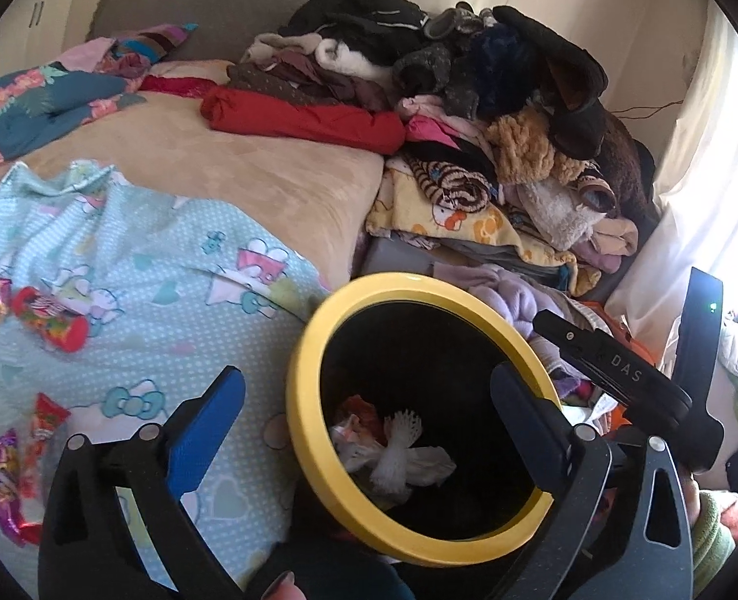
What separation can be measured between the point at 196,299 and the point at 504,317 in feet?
1.61

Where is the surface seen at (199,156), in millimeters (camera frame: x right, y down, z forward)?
(-306, -256, 438)

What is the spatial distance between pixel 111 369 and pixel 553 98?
93.5 cm

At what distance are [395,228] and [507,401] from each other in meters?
0.69

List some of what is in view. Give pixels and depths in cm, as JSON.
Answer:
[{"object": "yellow-rimmed bin", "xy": [311, 348], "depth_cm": 19.7}, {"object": "blue sheet", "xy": [134, 280], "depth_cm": 21.1}, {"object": "bed", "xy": [247, 182], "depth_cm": 41.5}]

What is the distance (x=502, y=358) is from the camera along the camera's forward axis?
0.32 metres

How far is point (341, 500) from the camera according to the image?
0.13 meters

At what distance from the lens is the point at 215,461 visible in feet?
0.51

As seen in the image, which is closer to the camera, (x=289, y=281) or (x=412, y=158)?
(x=289, y=281)

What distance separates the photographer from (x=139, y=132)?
1.497ft

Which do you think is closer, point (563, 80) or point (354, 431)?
point (354, 431)

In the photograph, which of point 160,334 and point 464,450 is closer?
point 160,334

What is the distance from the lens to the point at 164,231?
25.4 cm

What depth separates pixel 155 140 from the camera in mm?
442

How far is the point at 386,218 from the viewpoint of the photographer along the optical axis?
0.77 metres

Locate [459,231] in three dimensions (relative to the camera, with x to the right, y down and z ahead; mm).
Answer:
(243, -181, 770)

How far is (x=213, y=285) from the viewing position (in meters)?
0.24

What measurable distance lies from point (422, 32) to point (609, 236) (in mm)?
823
